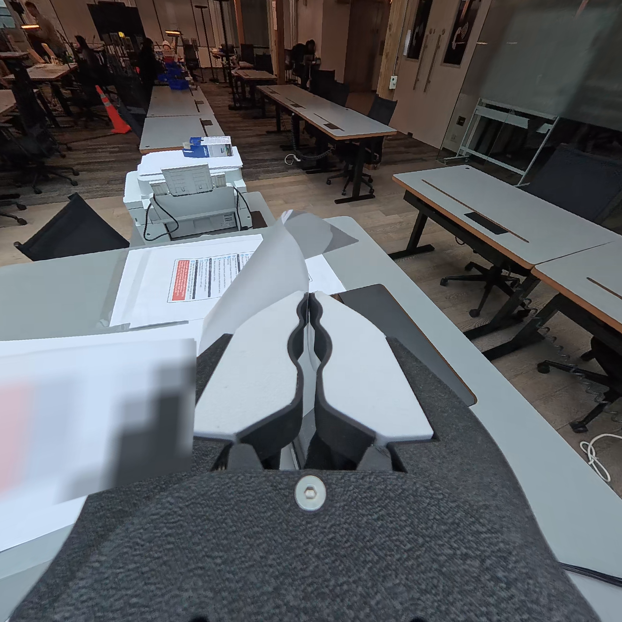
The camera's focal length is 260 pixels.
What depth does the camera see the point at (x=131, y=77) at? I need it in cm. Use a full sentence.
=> The point at (x=131, y=77) has a depth from the camera of 326.1 cm.
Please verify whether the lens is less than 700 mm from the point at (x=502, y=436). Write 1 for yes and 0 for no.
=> 1
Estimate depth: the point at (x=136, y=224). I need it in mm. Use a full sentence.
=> From where the picture was taken, the point at (x=136, y=224) is about 1190 mm away.
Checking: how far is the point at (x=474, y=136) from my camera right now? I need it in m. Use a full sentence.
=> The point at (x=474, y=136) is at a depth of 4.113 m.
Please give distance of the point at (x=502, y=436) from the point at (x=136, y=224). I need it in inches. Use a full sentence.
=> As the crow flies, the point at (x=502, y=436) to the point at (x=136, y=224) is 57.3 in.
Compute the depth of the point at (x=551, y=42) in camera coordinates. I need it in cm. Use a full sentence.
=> The point at (x=551, y=42) sits 294.7 cm from the camera.
